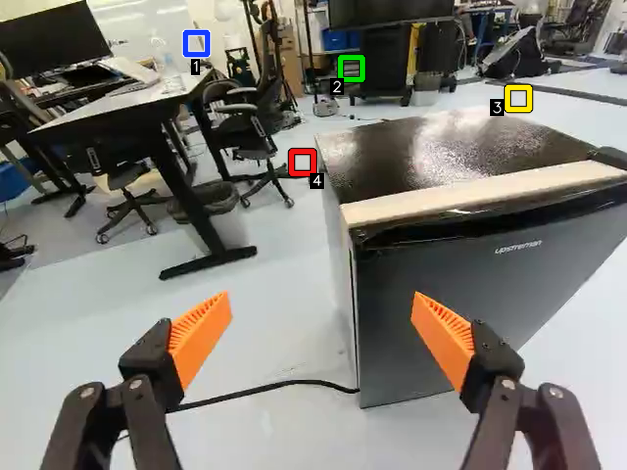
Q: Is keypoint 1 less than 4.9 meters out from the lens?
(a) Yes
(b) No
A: (a)
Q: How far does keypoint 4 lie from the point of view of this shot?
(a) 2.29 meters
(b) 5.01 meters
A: (a)
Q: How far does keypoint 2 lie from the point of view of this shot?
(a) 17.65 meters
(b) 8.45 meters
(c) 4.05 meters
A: (c)
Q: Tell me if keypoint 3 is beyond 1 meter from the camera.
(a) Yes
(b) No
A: (a)
